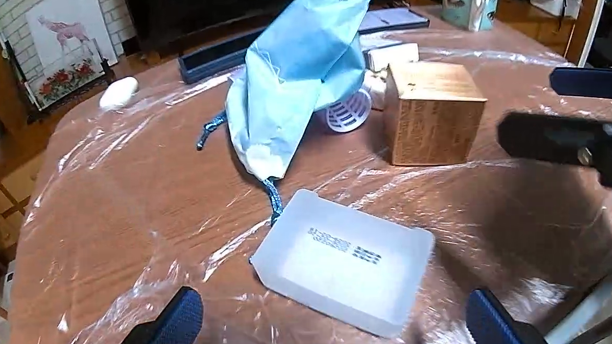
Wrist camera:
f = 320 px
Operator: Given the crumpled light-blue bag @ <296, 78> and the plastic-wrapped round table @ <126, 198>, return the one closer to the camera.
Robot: The crumpled light-blue bag.
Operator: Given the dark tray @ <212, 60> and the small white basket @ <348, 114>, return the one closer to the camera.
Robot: The small white basket.
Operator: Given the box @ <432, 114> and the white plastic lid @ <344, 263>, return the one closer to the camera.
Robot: The white plastic lid.
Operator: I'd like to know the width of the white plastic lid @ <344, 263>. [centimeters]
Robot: 5.6 cm.
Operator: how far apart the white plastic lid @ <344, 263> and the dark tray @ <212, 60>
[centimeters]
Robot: 28.4 cm.
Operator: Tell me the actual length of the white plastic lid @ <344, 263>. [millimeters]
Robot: 79 mm.
